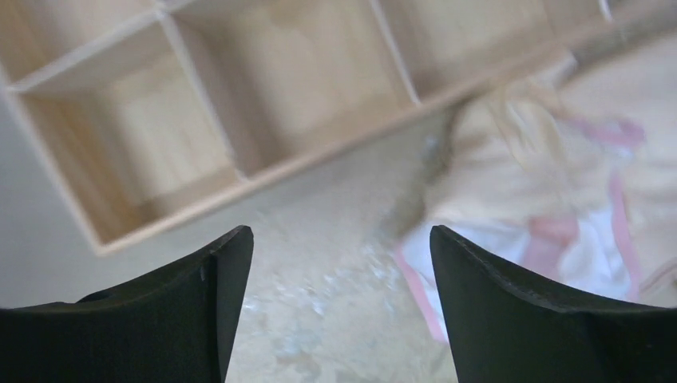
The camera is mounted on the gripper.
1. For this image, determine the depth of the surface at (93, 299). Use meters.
about 0.073 m
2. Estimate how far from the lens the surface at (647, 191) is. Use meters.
about 0.225 m
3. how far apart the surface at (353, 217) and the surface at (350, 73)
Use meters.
about 0.101 m
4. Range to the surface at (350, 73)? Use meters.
about 0.236 m
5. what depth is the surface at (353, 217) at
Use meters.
about 0.258 m
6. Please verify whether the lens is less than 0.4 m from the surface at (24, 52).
yep
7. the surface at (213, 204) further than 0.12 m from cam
yep
